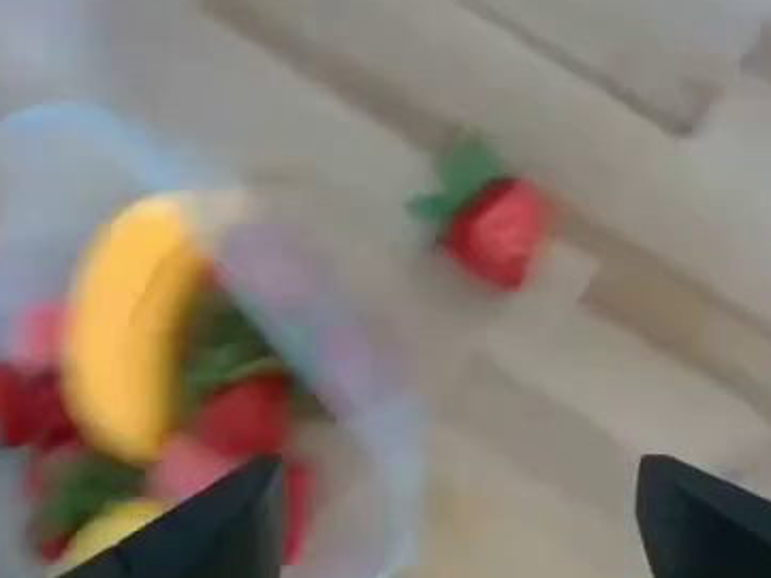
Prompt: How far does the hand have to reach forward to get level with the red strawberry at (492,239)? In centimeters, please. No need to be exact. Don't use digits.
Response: Eleven centimetres

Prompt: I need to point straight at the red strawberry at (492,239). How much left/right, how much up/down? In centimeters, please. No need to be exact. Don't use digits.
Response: Right one centimetre, up two centimetres

